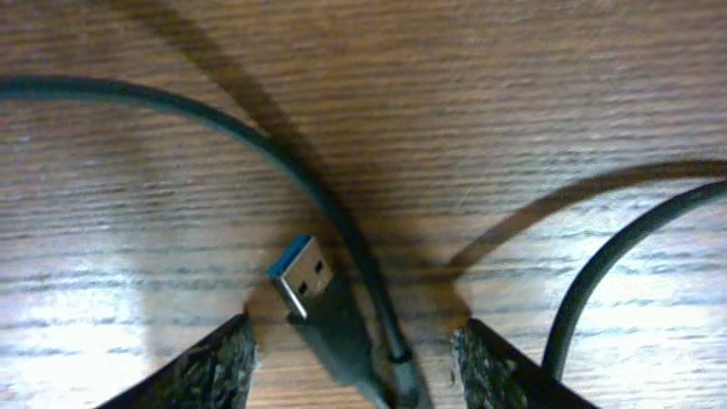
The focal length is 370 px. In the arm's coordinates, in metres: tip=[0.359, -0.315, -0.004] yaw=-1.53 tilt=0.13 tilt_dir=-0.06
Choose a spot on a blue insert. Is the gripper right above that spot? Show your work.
Blue insert: pixel (291, 255)
Spot straight below the gripper: (360, 335)
Error right in the image ≈ -0.015 m
Error up in the image ≈ 0.026 m
Image right, in the arm's axes = (cos(yaw), sin(yaw)) = (cos(-1.53), sin(-1.53)) = (0.041, -0.999)
Image up, in the arm's axes = (-sin(yaw), cos(yaw)) = (0.999, 0.041)
Move = error right * image right + error up * image up = -0.015 * (0.041, -0.999) + 0.026 * (0.999, 0.041) = (0.025, 0.016) m
New position = tip + move = (0.359, -0.315) + (0.025, 0.016) = (0.384, -0.299) m
Distance to move = sqrt(0.025^2 + 0.016^2) = 0.030 m
Lined up (within 0.02 m)? 0.030 >= 0.02, so no
